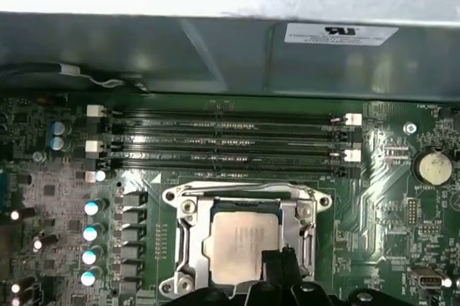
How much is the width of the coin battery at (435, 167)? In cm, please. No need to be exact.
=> I'd say 2 cm.
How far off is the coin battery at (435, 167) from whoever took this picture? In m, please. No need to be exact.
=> The camera is 0.20 m from the coin battery at (435, 167).
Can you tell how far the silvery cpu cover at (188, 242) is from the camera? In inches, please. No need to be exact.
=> About 8 in.
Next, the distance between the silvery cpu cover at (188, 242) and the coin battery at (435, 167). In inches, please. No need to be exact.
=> Roughly 6 in in a straight line.
